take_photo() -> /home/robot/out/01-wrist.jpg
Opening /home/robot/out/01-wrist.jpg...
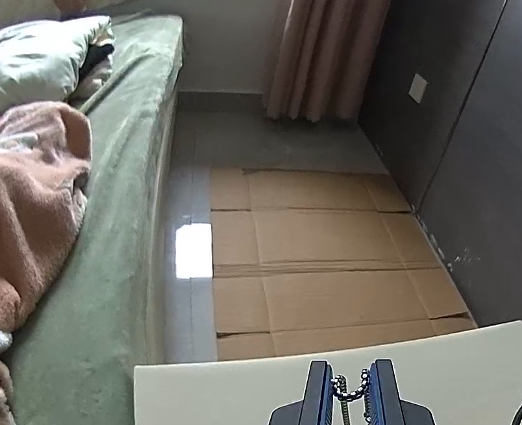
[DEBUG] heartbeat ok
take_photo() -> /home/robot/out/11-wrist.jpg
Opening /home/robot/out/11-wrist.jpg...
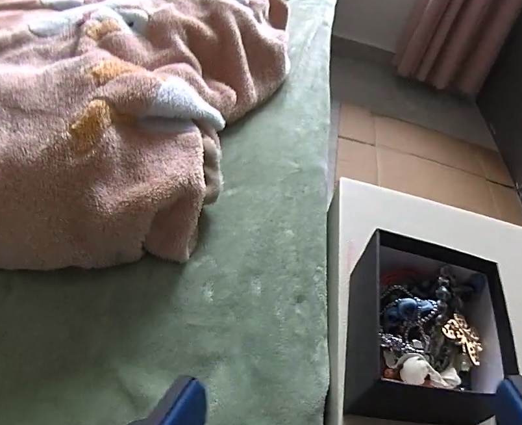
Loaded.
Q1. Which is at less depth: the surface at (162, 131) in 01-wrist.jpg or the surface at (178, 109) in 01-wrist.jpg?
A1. The surface at (162, 131) in 01-wrist.jpg

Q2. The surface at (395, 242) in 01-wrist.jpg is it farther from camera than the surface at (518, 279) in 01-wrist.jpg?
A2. Yes

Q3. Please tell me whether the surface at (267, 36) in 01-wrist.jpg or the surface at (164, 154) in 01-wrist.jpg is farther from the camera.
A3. The surface at (267, 36) in 01-wrist.jpg

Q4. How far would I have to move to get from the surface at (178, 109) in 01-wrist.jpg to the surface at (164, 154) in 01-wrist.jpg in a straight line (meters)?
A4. 0.790 meters

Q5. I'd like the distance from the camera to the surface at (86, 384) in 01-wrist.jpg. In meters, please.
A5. 0.313 meters

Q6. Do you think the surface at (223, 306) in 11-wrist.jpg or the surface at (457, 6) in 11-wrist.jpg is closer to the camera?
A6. The surface at (223, 306) in 11-wrist.jpg

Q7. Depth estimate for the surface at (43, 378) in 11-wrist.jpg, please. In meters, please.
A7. 0.223 meters

